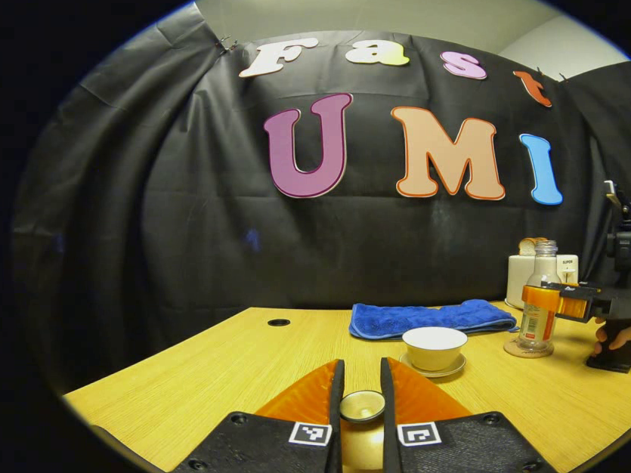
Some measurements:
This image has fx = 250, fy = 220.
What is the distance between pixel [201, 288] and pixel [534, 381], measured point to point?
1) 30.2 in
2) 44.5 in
1)
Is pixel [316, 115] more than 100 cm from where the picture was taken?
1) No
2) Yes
1)
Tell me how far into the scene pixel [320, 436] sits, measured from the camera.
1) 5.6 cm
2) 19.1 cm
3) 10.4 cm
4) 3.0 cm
1)
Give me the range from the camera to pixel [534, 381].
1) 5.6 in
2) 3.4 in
1)
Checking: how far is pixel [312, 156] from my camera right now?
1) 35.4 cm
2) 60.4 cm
2)
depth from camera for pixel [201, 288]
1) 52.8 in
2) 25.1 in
2)
